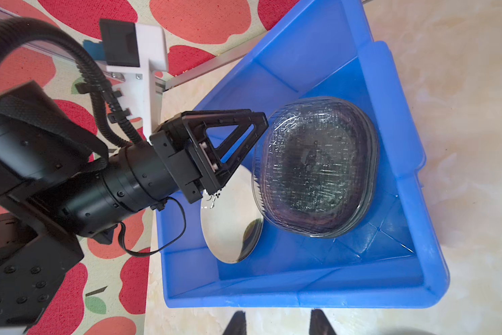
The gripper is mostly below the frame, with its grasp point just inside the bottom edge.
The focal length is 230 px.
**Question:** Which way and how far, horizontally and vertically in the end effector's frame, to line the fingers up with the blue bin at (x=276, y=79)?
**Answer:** You'd move 0.004m to the right and 0.080m up.

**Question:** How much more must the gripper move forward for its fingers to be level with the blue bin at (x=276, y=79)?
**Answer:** Looks like 0.236m.

